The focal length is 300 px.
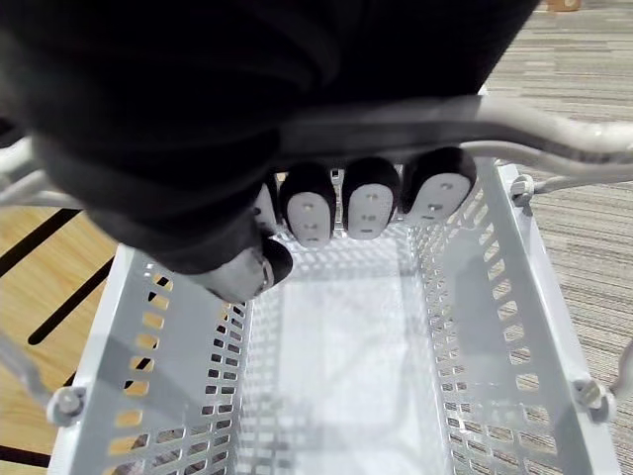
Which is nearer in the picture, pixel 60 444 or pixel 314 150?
pixel 314 150

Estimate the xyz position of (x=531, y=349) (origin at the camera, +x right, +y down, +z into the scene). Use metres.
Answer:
(0.109, 0.049, 0.145)

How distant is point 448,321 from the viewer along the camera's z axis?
10.89 inches

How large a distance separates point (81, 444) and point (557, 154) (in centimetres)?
20.0

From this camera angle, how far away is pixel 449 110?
0.064 metres

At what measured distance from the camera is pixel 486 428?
0.662 feet

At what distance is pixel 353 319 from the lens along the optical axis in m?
0.352

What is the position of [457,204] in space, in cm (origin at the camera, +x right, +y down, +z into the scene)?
(4.2, -1.3, 8.5)

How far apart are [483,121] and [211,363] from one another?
0.882ft

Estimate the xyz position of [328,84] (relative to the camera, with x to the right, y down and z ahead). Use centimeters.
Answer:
(0.4, -3.4, 6.2)

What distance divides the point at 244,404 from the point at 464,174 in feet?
1.096

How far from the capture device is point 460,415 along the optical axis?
252 millimetres

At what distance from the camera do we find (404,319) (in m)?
0.341

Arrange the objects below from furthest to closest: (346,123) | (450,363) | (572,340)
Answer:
(450,363) → (572,340) → (346,123)

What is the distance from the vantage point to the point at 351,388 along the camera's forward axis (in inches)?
12.49

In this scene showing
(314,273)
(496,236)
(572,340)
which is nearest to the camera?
(572,340)

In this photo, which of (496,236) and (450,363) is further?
(450,363)

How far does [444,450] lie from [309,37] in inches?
13.57

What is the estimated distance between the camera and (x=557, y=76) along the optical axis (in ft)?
3.635

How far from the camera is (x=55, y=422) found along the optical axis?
128 millimetres

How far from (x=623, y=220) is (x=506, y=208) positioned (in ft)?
2.542

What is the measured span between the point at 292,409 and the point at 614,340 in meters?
0.637

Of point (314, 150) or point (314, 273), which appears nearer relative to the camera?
point (314, 150)
